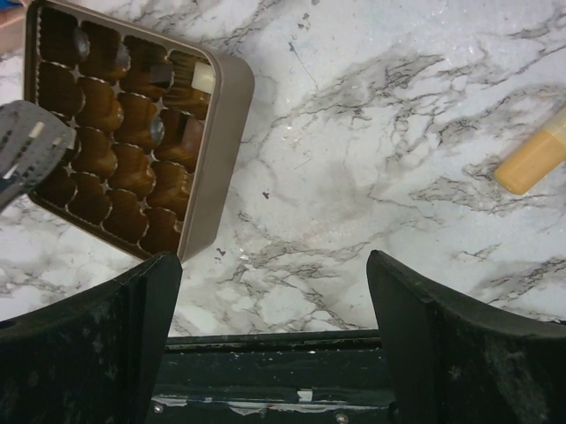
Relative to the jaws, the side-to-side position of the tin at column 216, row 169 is 5.1 centimetres left.
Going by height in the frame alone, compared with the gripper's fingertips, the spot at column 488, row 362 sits lower.
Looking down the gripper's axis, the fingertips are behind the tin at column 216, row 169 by 13.2 centimetres.
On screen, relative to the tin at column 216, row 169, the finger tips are lower.
